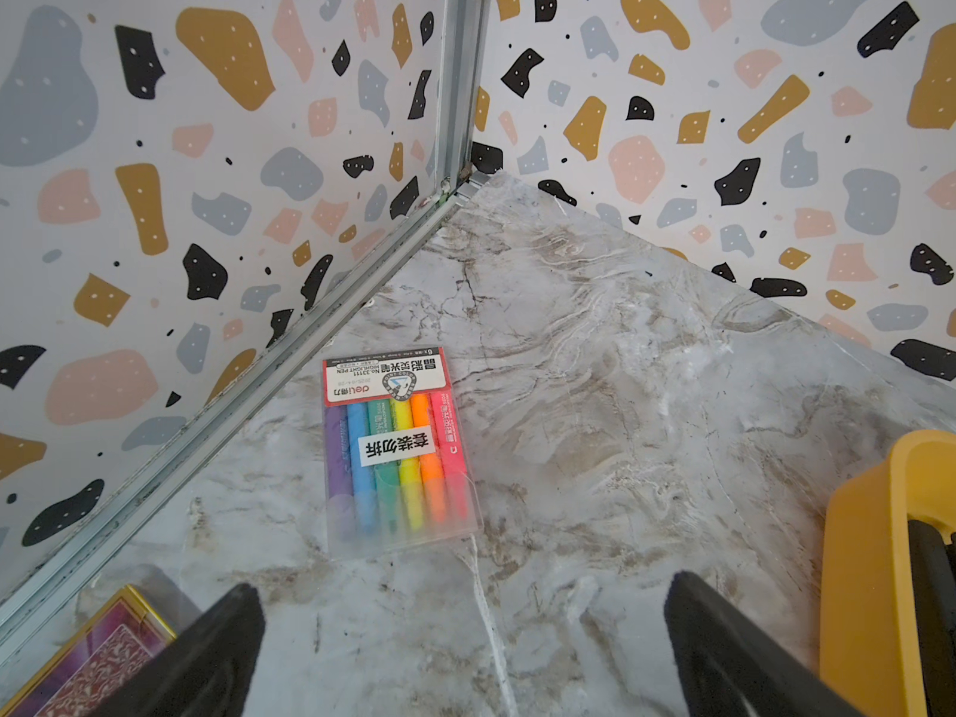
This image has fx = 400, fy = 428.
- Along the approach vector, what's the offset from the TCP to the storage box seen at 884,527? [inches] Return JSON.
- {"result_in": 4.0}
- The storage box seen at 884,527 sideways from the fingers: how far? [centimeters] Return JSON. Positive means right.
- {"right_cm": 23.9}
